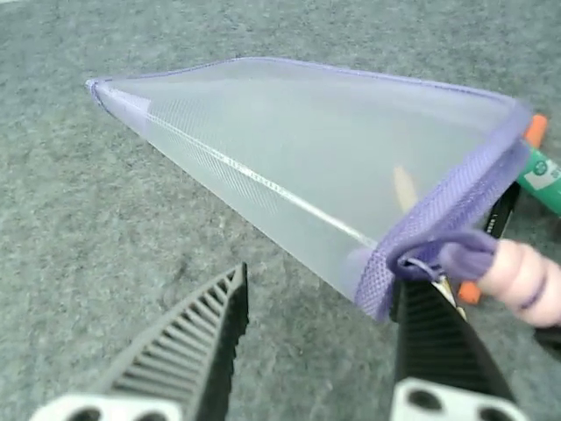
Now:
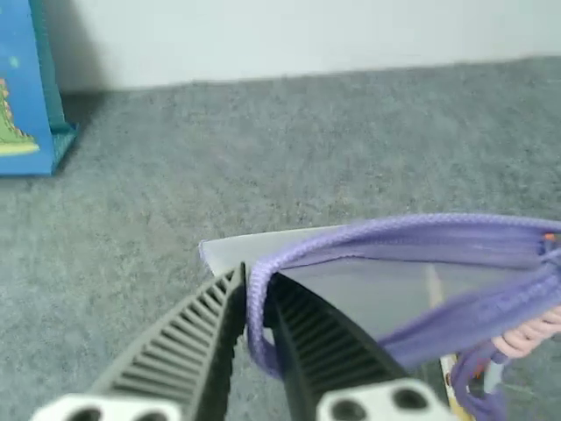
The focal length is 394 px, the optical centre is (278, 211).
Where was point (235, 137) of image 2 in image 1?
[139, 45]
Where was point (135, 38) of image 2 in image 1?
out of view
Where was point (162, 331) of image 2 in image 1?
on the gripper
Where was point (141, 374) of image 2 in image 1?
on the gripper
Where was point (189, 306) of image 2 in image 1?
on the gripper
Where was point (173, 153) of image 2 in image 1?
[56, 71]
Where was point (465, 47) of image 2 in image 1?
out of view
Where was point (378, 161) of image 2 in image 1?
[324, 57]
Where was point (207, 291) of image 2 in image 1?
on the gripper
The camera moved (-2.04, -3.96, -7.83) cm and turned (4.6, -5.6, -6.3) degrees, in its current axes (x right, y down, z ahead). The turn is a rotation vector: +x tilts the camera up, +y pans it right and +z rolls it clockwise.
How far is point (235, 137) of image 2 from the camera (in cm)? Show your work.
In image 1: (139, 45)
Lens distortion: small
With the camera's turn undone = (139, 45) rotated by (-4.6, 5.6, 6.3) degrees = (201, 74)
Shift in y = 74 - 137 = -63 px
Pixels from centre = 74 - 211 = -137 px
Depth = (focal length * move down - pixels from centre * move ahead) / shift = (394 * (-3.96) - (-137) * (-7.83)) / (-63) = (-1560.24 - 1072.71) / (-63) = -2632.95 / (-63) = 41.8 cm
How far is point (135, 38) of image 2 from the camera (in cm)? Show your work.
In image 1: out of view, so can't triangulate
Estimated depth ~ 45.0 cm
